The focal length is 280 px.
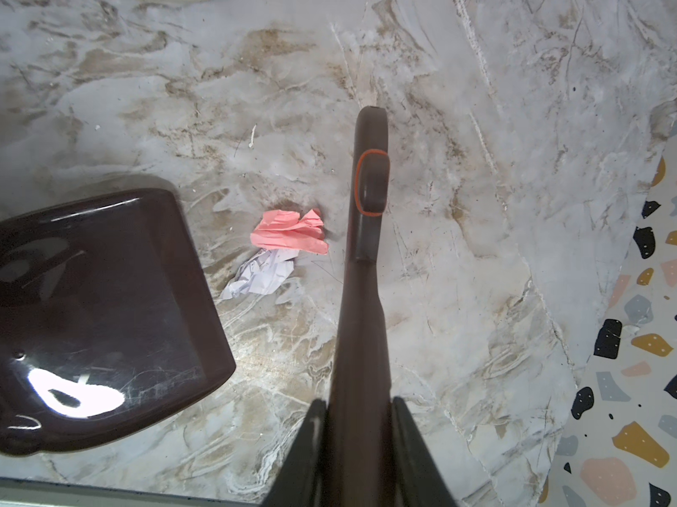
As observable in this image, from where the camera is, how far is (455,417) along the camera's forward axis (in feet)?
1.079

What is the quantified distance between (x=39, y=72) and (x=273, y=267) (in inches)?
8.25

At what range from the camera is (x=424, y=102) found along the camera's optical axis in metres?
0.281

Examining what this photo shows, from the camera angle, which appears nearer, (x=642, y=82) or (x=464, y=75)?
(x=464, y=75)

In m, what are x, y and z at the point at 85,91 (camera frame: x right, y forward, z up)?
(-0.187, 0.225, 0.114)

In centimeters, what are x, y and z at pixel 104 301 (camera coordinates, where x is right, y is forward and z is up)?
(-18.1, 23.5, -3.5)

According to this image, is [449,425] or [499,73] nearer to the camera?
[499,73]

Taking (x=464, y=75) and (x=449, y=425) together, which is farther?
(x=449, y=425)

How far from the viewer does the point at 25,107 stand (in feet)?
0.720

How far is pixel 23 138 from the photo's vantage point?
0.726ft

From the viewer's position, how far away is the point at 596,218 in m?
0.344

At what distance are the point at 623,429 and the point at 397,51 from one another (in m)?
0.537

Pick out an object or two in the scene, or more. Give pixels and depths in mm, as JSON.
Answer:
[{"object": "paper scraps", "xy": [282, 245], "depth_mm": 264}, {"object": "brush", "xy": [364, 263], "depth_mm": 151}, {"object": "dustpan", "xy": [89, 307], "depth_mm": 233}]

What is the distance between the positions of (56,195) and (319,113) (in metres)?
0.212

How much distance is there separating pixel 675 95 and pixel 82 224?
0.682 m

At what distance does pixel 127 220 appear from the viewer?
23.3cm

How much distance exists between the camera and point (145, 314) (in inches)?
9.64

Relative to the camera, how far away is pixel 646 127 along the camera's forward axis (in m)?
0.347
